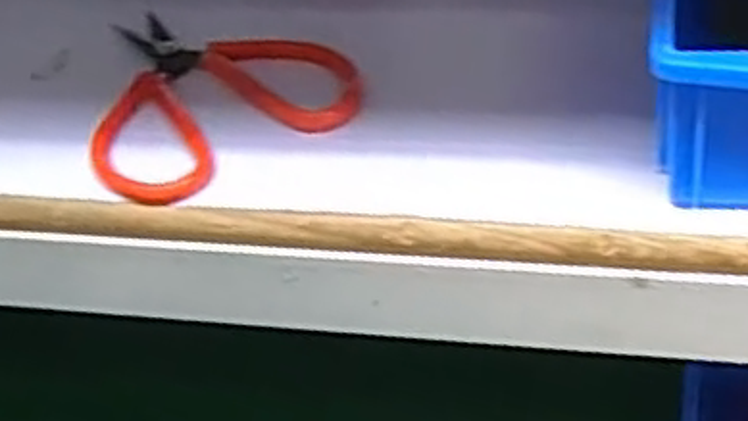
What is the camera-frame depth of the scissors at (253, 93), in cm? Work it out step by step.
Edges: (107, 110), (361, 108)
Physical size across the view ≈ 10.1 cm
Size in the image = √((361 − 107)² + (110 − 108)²) = 254 px
Focal length ≈ 1130 px
Distance from the camera = focal length × physical size ÷ size in the image = 1130 × 10.1 ÷ 254 = 44.9 cm
